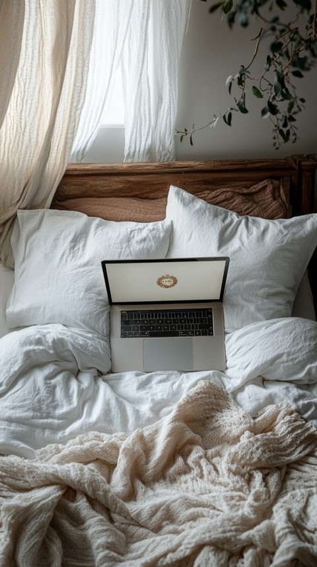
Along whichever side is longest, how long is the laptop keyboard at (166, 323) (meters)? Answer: 0.27
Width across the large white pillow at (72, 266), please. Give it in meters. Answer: 0.56
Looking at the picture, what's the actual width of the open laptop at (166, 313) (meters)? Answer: 0.33
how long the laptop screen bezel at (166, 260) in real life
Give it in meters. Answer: 0.35
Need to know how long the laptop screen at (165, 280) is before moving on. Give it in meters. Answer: 0.35
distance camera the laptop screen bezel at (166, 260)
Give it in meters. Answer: 2.55
